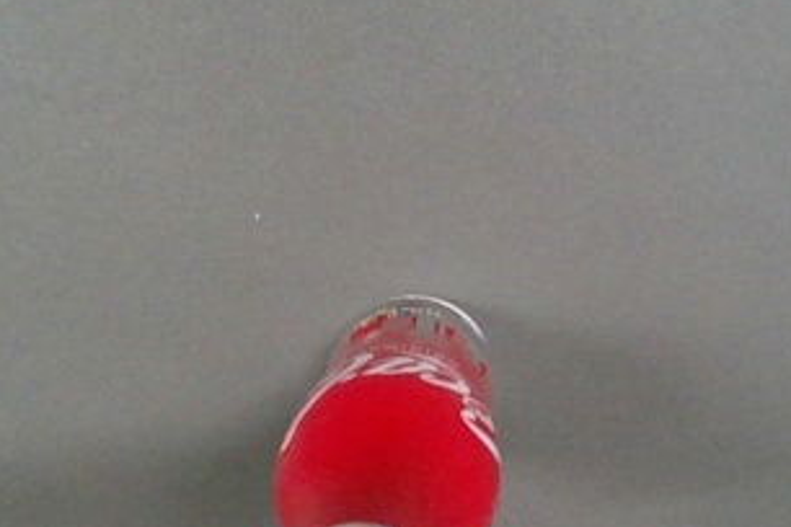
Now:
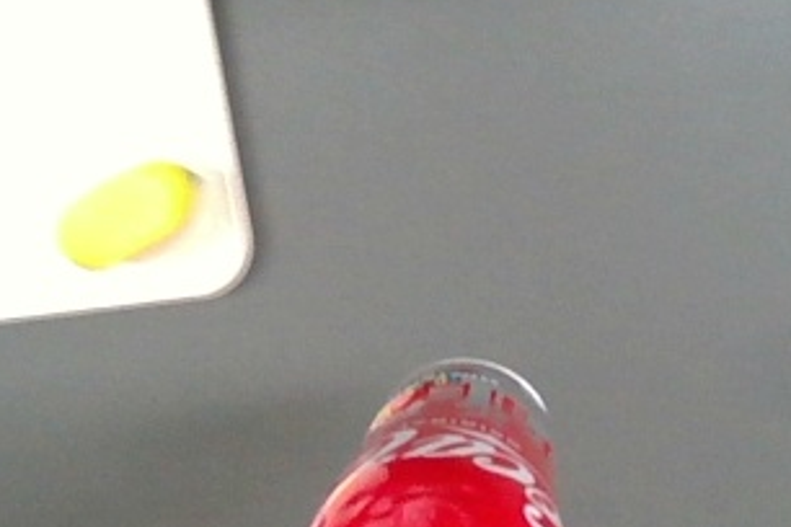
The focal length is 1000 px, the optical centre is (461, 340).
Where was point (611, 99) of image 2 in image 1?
out of view
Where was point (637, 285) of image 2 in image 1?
[451, 176]
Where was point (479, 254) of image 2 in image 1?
[158, 133]
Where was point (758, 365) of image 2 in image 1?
[683, 313]
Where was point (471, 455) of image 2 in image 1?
moved
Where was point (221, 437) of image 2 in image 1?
out of view
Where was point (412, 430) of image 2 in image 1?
moved
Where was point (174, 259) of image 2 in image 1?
out of view
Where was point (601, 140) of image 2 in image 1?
out of view
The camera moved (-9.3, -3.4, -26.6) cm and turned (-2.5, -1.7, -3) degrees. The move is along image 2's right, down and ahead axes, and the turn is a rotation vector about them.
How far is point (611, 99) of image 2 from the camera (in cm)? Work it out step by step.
Same point in image 1: out of view, so can't triangulate
Estimated depth: about 55.8 cm
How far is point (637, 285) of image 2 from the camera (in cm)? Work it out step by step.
Same point in image 1: (451, 176)
Lens distortion: small
With the camera's turn undone = (451, 176) rotated by (2.5, 1.7, 3) degrees = (491, 131)
Disparity in y = 131 - 285 = -154 px
Pixels from centre = 131 - 340 = -209 px
Depth = (focal length * move down - pixels from centre * move ahead) / disparity = (1000 * (-3.4) - (-209) * (-26.6)) / (-154) = (-3400 - 5559.4) / (-154) = -8959.4 / (-154) = 58.2 cm
